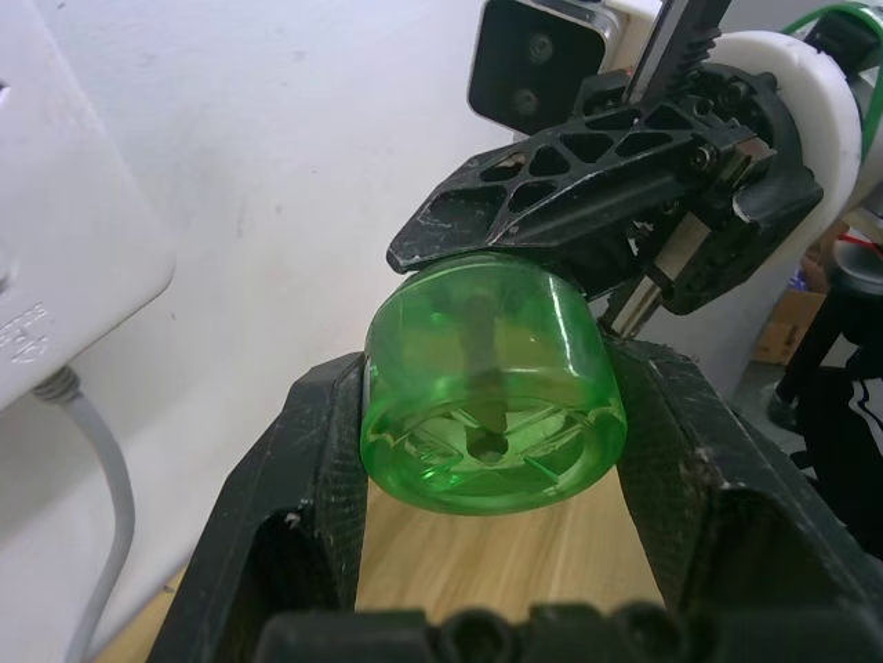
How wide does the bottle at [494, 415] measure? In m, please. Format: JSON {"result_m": 0.038}
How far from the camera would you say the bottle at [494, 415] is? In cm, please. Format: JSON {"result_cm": 8.1}
